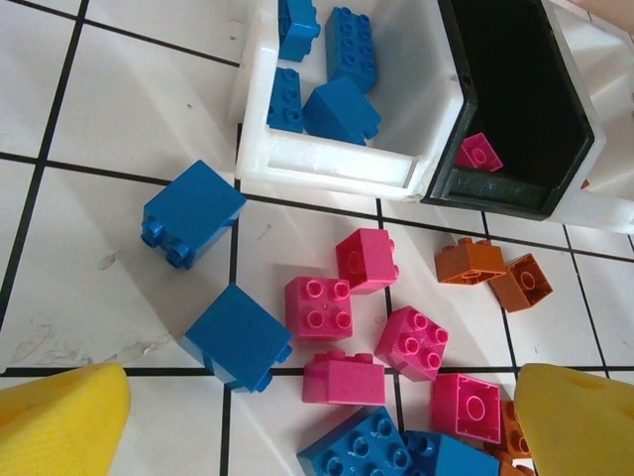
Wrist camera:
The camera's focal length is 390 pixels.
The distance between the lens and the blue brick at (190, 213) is 185 millimetres.
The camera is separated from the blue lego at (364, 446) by 189 millimetres.
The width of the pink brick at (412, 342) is 37 millimetres.
